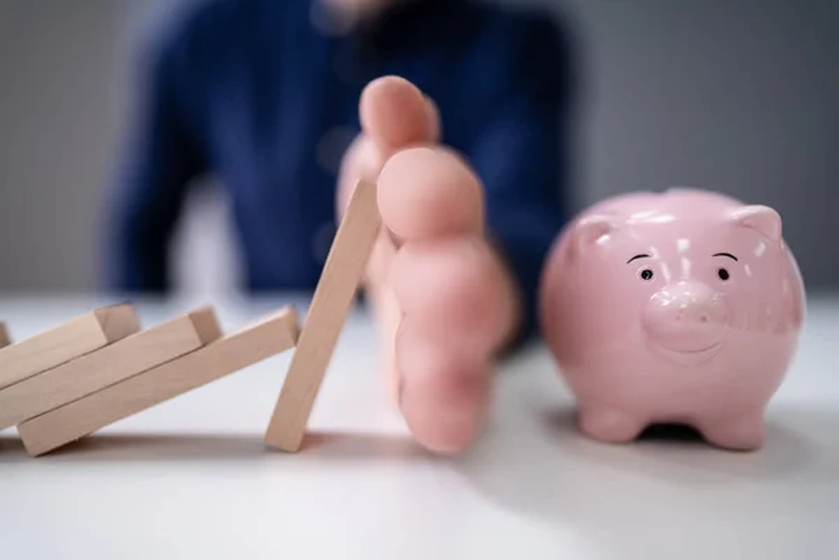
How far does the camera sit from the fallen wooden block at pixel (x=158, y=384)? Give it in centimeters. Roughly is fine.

29 cm

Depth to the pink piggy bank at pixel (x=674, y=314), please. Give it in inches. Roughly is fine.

11 in

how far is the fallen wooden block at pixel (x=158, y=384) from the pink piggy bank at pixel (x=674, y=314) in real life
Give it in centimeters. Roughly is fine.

13 cm

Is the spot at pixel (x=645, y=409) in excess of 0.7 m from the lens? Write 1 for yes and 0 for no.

0

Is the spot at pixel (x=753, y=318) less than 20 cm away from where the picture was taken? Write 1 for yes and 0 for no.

0

